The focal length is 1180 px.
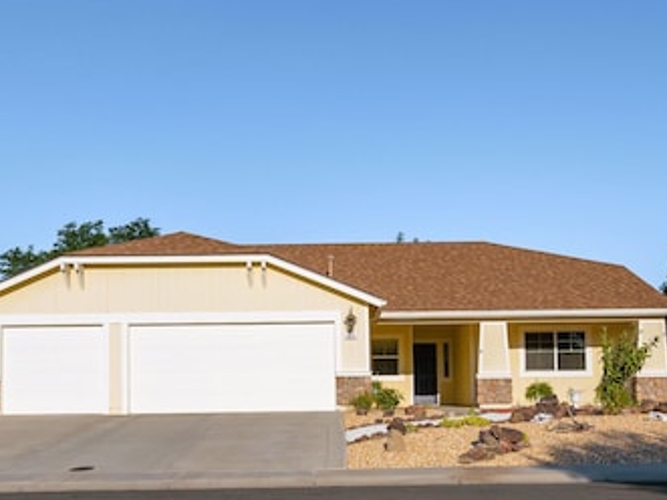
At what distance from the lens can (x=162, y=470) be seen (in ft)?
58.5

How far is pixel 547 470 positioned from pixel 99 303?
1376 cm

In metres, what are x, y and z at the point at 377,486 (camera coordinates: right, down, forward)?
(0.59, 3.17, 15.83)

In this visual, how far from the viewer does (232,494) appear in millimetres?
15273

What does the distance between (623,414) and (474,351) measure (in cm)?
729

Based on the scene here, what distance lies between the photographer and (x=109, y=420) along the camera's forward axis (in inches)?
995

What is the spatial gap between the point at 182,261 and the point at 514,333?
9.42 metres

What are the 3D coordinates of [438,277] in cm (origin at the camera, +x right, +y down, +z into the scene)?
(295, 77, 3337)

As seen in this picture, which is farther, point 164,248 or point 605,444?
point 164,248

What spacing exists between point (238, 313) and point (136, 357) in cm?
259

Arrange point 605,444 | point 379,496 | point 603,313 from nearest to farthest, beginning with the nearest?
1. point 379,496
2. point 605,444
3. point 603,313

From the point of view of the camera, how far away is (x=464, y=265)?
34.8 metres

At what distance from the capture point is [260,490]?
51.4 feet

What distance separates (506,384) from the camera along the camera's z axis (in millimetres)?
29835

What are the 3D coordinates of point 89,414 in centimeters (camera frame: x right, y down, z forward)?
(-555, 374, 2677)

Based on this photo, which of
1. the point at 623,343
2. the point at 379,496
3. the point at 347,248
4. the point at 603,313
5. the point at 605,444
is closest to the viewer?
the point at 379,496

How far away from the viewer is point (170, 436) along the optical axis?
22.1 m

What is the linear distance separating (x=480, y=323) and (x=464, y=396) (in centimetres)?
235

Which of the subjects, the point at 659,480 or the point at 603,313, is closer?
the point at 659,480

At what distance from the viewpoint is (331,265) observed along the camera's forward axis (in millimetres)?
33136

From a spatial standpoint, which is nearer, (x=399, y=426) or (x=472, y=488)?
(x=472, y=488)

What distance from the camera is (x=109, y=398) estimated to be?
2690cm

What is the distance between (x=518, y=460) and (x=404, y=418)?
22.0 feet
